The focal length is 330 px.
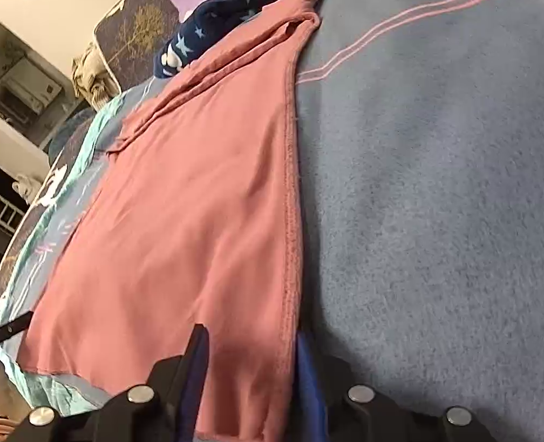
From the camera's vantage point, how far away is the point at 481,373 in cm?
7.0

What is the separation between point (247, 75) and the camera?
29.8cm

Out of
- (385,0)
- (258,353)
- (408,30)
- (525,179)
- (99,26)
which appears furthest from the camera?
(99,26)

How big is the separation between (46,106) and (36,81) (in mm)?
360

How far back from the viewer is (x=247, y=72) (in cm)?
30.6

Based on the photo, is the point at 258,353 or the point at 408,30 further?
the point at 408,30

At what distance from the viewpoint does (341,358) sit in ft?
0.329

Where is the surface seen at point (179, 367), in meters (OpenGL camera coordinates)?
(-0.027, -0.042, -0.087)

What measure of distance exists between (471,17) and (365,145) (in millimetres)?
113

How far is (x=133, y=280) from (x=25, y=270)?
617 millimetres

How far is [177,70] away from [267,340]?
2.515 ft

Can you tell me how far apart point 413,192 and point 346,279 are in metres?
0.040

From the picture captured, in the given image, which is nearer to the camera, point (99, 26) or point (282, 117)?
point (282, 117)

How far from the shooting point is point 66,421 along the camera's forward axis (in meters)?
0.060

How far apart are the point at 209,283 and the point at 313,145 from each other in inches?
3.34

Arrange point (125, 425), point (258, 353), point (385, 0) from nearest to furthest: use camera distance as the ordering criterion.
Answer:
point (125, 425), point (258, 353), point (385, 0)

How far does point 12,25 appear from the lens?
136.6 centimetres

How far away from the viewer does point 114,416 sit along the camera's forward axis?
2.38 inches

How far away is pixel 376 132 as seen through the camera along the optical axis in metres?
0.141

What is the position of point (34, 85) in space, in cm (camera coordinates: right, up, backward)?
(-282.8, 174.6, -302.6)

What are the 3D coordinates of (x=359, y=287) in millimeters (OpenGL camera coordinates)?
(30, -22, -109)

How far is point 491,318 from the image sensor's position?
75 mm
